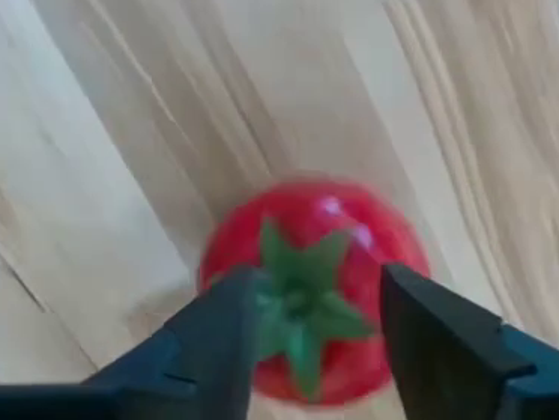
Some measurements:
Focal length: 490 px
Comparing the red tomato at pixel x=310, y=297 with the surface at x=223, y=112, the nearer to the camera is the red tomato at pixel x=310, y=297.
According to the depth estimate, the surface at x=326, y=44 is seventeen centimetres from the camera.
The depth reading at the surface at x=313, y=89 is seventeen centimetres.
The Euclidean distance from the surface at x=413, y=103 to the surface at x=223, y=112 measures seven centimetres.
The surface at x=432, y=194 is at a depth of eighteen centimetres.
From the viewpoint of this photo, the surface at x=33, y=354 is nineteen centimetres away.
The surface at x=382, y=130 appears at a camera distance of eighteen centimetres.
